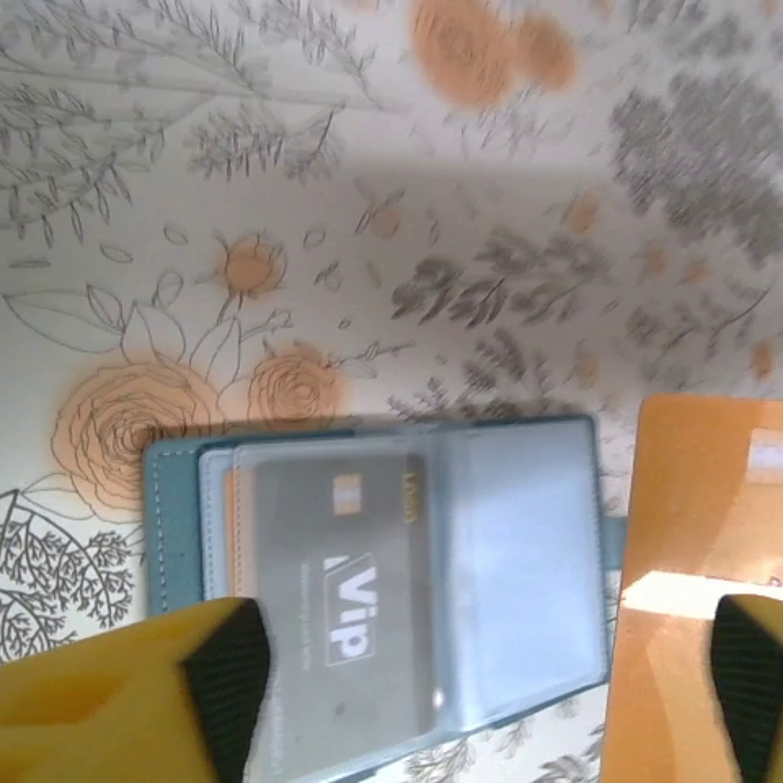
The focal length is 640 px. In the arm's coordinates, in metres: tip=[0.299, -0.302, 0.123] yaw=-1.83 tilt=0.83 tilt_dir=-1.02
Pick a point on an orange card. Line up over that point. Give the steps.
Orange card: pixel (747, 522)
Going straight down, the gripper lands at: (273, 557)
Gap right in the picture: about 0.054 m
Gap up in the picture: about 0.011 m
Picture right, in the arm's axes = (cos(yaw), sin(yaw)) = (cos(-1.83), sin(-1.83)) = (-0.256, -0.967)
Picture up, in the arm's axes = (-sin(yaw), cos(yaw)) = (0.967, -0.256)
Move = gap right * picture right + gap up * picture up = 0.054 * (-0.256, -0.967) + 0.011 * (0.967, -0.256) = (-0.003, -0.055) m
Target = tip + move = (0.299, -0.302) + (-0.003, -0.055) = (0.296, -0.357) m
Distance to move = sqrt((-0.003)^2 + (-0.055)^2) = 0.055 m
Lined up before moving (within 0.02 m)? 0.055 >= 0.02, so no
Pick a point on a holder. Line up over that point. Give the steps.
Holder: pixel (519, 557)
Going straight down, the gripper lands at: (273, 557)
Gap right in the picture: about 0.085 m
Gap up in the picture: about -0.008 m
Picture right, in the arm's axes = (cos(yaw), sin(yaw)) = (cos(-1.83), sin(-1.83)) = (-0.256, -0.967)
Picture up, in the arm's axes = (-sin(yaw), cos(yaw)) = (0.967, -0.256)
Move = gap right * picture right + gap up * picture up = 0.085 * (-0.256, -0.967) + (-0.008) * (0.967, -0.256) = (-0.029, -0.080) m
Target = tip + move = (0.299, -0.302) + (-0.029, -0.080) = (0.270, -0.382) m
Distance to move = sqrt((-0.029)^2 + (-0.080)^2) = 0.085 m
Lined up before moving (within 0.02 m)? 0.085 >= 0.02, so no
